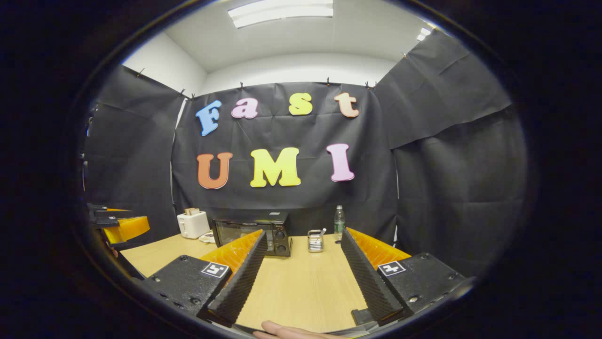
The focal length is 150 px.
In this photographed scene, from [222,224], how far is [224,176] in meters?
0.54

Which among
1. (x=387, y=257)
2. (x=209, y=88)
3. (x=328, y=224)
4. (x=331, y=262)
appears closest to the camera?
(x=387, y=257)

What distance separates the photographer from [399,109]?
34.05 inches

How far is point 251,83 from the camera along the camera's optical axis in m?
1.14

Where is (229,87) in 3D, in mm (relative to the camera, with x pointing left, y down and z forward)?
(705, -945, 1117)

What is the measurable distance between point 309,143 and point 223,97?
3.100ft

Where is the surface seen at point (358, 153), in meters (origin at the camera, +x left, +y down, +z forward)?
(-0.417, -0.162, 1.050)

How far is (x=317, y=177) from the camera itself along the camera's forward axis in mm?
1040

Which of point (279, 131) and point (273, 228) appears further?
point (279, 131)

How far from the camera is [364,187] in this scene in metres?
1.02

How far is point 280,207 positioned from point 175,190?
2.723 ft

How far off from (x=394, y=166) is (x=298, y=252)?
0.96 meters

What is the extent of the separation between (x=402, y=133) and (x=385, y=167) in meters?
0.33

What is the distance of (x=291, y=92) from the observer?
1126 millimetres

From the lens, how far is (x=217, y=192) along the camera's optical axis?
0.98m

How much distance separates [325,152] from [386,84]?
91.2cm

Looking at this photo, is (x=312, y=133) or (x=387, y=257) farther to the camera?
(x=312, y=133)

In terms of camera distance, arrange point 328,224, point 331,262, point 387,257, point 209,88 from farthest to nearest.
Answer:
1. point 209,88
2. point 328,224
3. point 331,262
4. point 387,257

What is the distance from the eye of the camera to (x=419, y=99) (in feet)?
2.11

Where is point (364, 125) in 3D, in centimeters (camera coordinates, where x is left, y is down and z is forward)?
(-49.4, -43.4, 107.3)

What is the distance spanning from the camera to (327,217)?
3.256 feet

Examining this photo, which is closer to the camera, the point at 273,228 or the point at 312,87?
the point at 273,228

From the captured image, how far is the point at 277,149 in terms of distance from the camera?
1085mm
